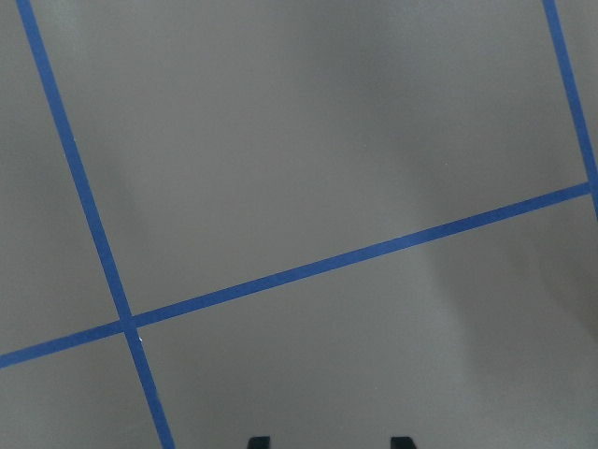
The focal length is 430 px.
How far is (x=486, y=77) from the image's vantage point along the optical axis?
0.351 meters

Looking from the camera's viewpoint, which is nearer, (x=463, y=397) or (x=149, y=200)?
(x=149, y=200)

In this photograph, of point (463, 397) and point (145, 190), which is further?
point (463, 397)

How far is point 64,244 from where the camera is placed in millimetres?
342

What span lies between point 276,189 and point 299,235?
4.2cm

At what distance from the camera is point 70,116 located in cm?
33.5

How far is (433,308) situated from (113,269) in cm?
26.3

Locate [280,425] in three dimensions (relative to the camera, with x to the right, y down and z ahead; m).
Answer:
(-0.015, 0.166, 0.363)

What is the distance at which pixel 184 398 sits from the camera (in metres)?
0.357

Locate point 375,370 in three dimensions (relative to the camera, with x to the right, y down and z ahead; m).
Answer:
(0.064, 0.121, 0.364)

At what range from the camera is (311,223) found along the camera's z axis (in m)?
0.352

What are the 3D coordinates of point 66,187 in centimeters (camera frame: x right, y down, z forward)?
(-18.2, -3.0, 33.9)

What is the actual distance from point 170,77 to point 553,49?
31.0 centimetres

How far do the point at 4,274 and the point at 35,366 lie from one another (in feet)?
0.255

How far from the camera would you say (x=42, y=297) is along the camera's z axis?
13.55 inches

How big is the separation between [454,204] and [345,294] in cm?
11.7

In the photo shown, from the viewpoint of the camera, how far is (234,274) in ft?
1.155

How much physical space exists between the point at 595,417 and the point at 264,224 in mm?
335

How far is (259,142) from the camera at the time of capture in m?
0.345

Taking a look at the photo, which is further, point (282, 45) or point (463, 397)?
point (463, 397)

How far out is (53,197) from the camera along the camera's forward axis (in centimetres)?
33.9
